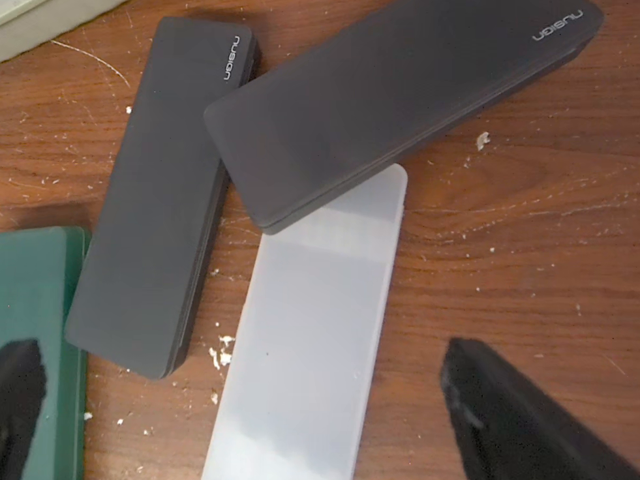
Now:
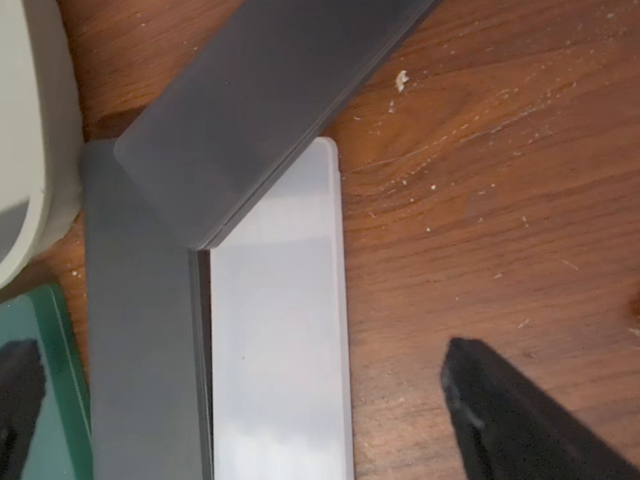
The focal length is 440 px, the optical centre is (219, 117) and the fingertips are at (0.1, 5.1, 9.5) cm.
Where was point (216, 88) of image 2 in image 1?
[314, 88]
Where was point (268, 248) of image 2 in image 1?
[319, 255]
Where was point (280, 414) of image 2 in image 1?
[288, 425]
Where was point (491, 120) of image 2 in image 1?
[563, 203]
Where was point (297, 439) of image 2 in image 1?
[298, 456]
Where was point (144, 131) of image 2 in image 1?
[235, 106]
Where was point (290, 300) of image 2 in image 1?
[328, 316]
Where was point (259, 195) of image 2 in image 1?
[330, 197]
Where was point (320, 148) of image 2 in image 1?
[395, 175]
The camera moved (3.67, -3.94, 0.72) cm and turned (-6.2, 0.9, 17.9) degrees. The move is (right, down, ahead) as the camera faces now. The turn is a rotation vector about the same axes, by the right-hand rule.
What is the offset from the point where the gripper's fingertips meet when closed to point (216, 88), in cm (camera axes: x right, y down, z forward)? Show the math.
In image 1: (314, 88)
Lens distortion: small
Without the rotation = (314, 88) rotated by (6.2, -0.9, -17.9) degrees = (287, 13)
Parallax in y = 13 − 88 = -75 px
Pixels from centre = 13 − 117 = -104 px
Depth = (focal length × move down − pixels from centre × move ahead) ÷ parallax = (440 × (-3.94) − (-104) × 0.72) ÷ (-75) = (-1733.6 − (-74.88)) ÷ (-75) = -1658.72 ÷ (-75) = 22.1 cm
Right of the camera = (x − centre x) × depth ÷ focal length = (216 − 219) × 22.1 ÷ 440 = -0.2 cm
Down from the camera = (y − centre y) × depth ÷ focal length = (88 − 117) × 22.1 ÷ 440 = -1.5 cm
Offset = (right, down, depth) − fingertips = (-0.2, -1.5, 22.1) − (0.1, 5.1, 9.5) = (-0.3, -6.6, 12.6) cm
Between the fingers? no
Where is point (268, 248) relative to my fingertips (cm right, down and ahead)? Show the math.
In image 1: (319, 255)
Lens distortion: small
Without the rotation = (319, 255) rotated by (6.2, -0.9, -17.9) degrees = (339, 170)
Parallax in y = 170 − 248 = -78 px
Pixels from centre = 170 − 117 = 53 px
Depth = (focal length × move down − pixels from centre × move ahead) ÷ parallax = (440 × (-3.94) − 53 × 0.72) ÷ (-78) = (-1733.6 − 38.16) ÷ (-78) = -1771.76 ÷ (-78) = 22.7 cm
Right of the camera ≈ 2.5 cm
Down from the camera ≈ 6.3 cm
Offset = (right, down, depth) − fingertips = (2.5, 6.3, 22.7) − (0.1, 5.1, 9.5) = (2.4, 1.2, 13.2) cm
Between the fingers? no
